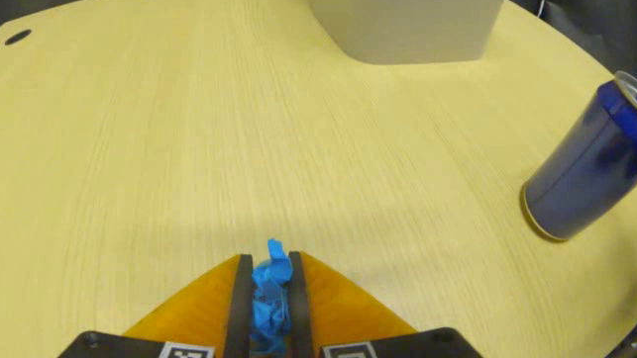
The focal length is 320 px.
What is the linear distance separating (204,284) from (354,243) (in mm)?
90

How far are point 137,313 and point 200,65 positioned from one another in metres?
0.26

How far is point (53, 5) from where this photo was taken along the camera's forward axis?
43.0 cm

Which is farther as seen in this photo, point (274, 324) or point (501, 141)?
point (501, 141)

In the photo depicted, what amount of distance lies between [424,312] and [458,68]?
28.2 centimetres

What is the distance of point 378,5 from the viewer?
234mm

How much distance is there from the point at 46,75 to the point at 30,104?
64 mm

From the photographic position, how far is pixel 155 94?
24.3cm

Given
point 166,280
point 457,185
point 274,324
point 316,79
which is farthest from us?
point 316,79

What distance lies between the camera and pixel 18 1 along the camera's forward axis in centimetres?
37.1

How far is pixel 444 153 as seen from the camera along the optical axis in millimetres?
227

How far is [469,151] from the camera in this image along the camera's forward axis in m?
0.23

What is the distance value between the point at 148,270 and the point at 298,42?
0.29 metres

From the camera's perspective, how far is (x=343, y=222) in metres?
0.19

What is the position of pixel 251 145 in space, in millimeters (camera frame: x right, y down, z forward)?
(-47, -26, 216)

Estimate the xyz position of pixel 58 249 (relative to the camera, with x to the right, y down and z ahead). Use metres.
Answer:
(-0.158, 0.060, 0.147)

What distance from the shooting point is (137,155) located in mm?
200

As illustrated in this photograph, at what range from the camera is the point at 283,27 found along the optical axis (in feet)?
1.11

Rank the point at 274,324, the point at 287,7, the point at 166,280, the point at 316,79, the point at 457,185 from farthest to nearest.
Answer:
1. the point at 287,7
2. the point at 316,79
3. the point at 457,185
4. the point at 166,280
5. the point at 274,324

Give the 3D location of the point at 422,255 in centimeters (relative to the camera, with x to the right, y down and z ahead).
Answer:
(6.2, 5.2, 17.5)

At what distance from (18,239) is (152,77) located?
20.9 centimetres

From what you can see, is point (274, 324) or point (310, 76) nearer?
point (274, 324)
